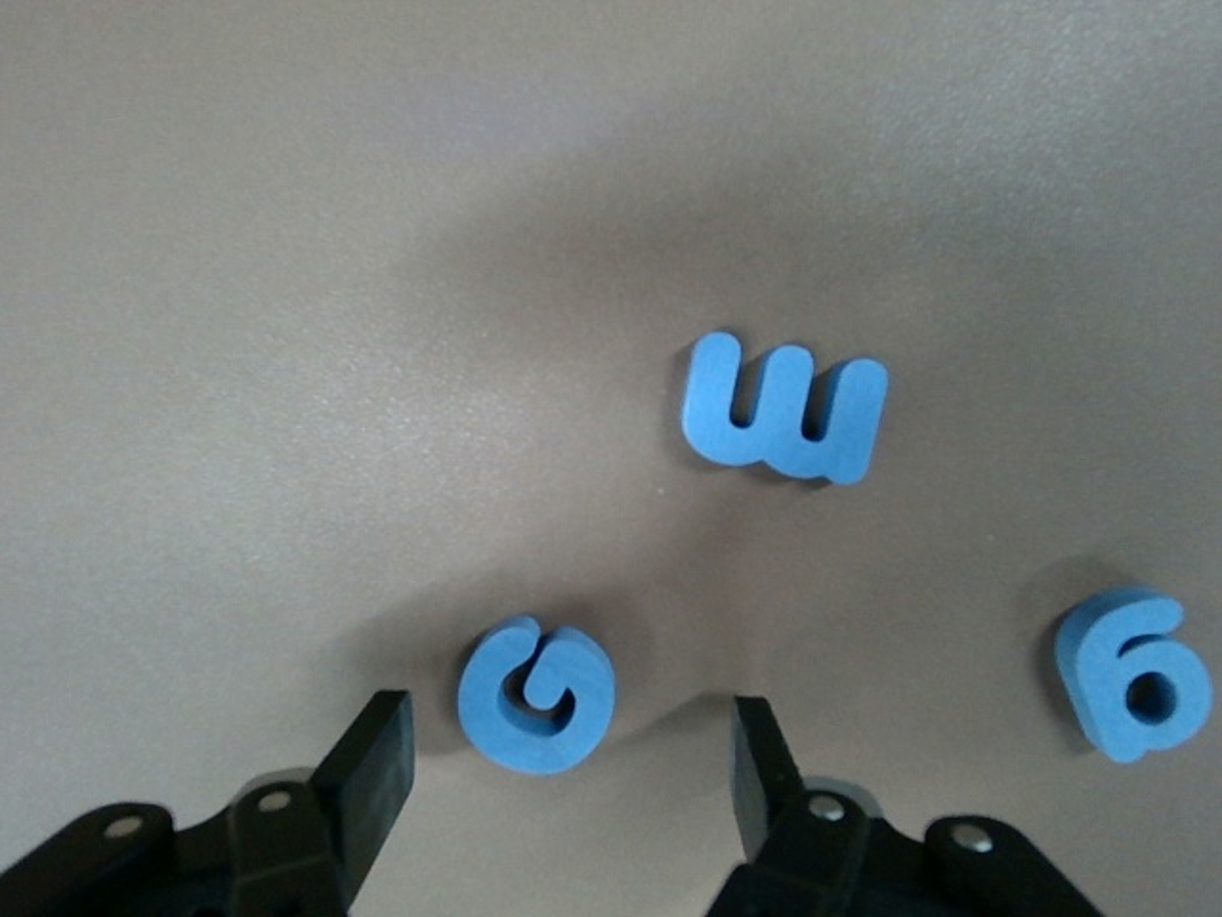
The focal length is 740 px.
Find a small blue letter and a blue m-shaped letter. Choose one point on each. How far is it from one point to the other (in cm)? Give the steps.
Small blue letter: at (1138, 688), depth ≈ 15.4 cm
Blue m-shaped letter: at (774, 440), depth ≈ 14.1 cm
Gap across the image ≈ 9.5 cm
Depth gap = 15.4 - 14.1 = 1.3 cm
Distance = √(gap across the image² + depth gap²) = √(9.5² + 1.3²) = 9.6 cm
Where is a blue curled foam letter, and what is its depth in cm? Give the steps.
Pixel: (569, 679)
Edges: (463, 676), (610, 718)
Size in the image = √((610 - 463)² + (718 - 676)²) = 153 px
True size ≈ 3.1 cm
Depth = focal length × true size / size in the image = 740 × 3.1 / 153 = 15.0 cm
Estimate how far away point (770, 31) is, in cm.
13.5
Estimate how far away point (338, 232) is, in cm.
14.3
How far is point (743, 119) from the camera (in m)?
0.138
